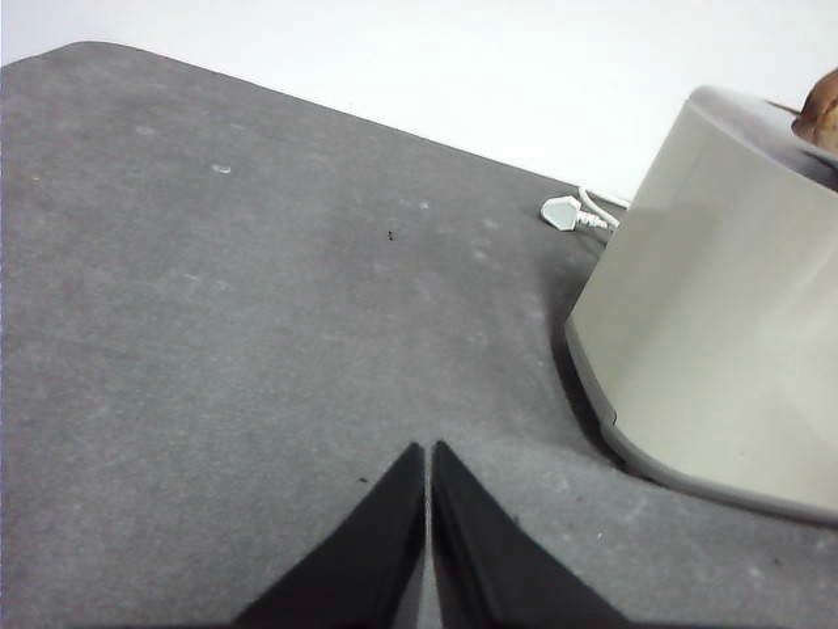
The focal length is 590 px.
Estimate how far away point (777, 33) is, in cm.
67.3
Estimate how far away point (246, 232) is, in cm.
41.6
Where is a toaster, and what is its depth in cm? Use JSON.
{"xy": [707, 329], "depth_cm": 27.7}
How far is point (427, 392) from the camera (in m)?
0.335
